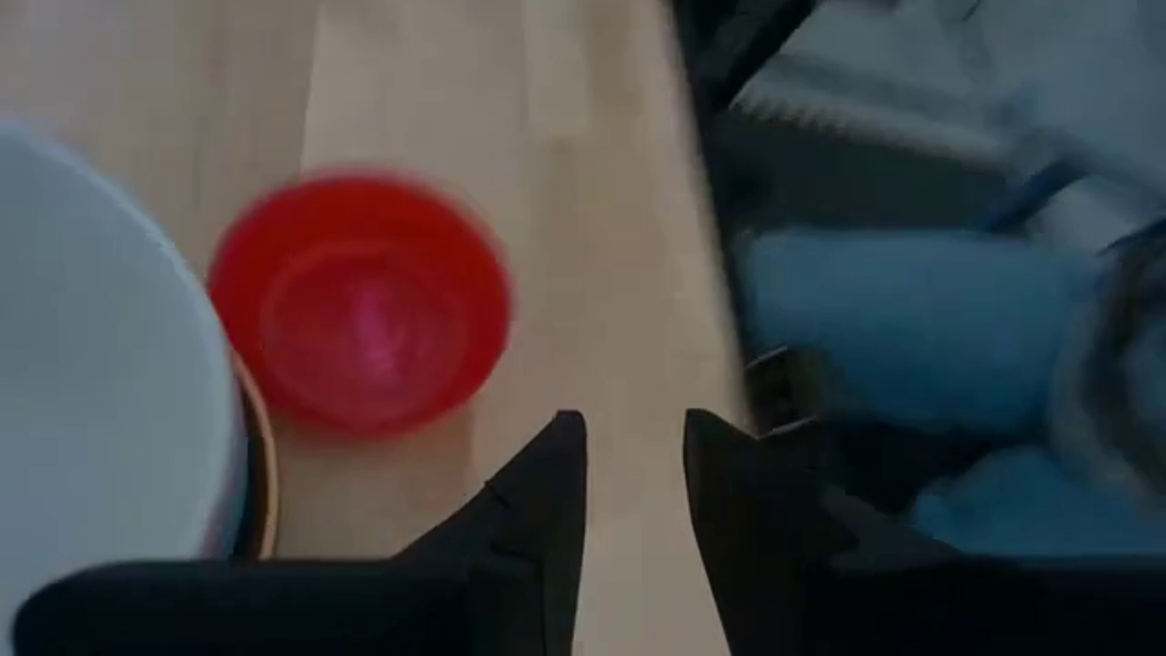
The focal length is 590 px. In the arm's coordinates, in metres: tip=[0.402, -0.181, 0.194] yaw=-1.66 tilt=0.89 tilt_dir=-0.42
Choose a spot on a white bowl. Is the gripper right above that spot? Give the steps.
White bowl: pixel (122, 445)
Spot straight below the gripper: (455, 556)
Error right in the image ≈ -0.096 m
Error up in the image ≈ 0.002 m
Image right, in the arm's axes = (cos(yaw), sin(yaw)) = (cos(-1.66), sin(-1.66)) = (-0.089, -0.996)
Image up, in the arm's axes = (-sin(yaw), cos(yaw)) = (0.996, -0.089)
Move = error right * image right + error up * image up = -0.096 * (-0.089, -0.996) + 0.002 * (0.996, -0.089) = (0.011, 0.095) m
Target = tip + move = (0.402, -0.181) + (0.011, 0.095) = (0.413, -0.086) m
Distance to move = sqrt(0.011^2 + 0.095^2) = 0.096 m
Lined up (within 0.02 m)? 0.096 >= 0.02, so no
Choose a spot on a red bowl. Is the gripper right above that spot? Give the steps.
Red bowl: pixel (361, 288)
Spot straight below the gripper: (455, 556)
Error right in the image ≈ -0.061 m
Error up in the image ≈ 0.122 m
Image right, in the arm's axes = (cos(yaw), sin(yaw)) = (cos(-1.66), sin(-1.66)) = (-0.089, -0.996)
Image up, in the arm's axes = (-sin(yaw), cos(yaw)) = (0.996, -0.089)
Move = error right * image right + error up * image up = -0.061 * (-0.089, -0.996) + 0.122 * (0.996, -0.089) = (0.127, 0.050) m
Target = tip + move = (0.402, -0.181) + (0.127, 0.050) = (0.529, -0.131) m
Distance to move = sqrt(0.127^2 + 0.050^2) = 0.136 m
Lined up (within 0.02 m)? 0.136 >= 0.02, so no
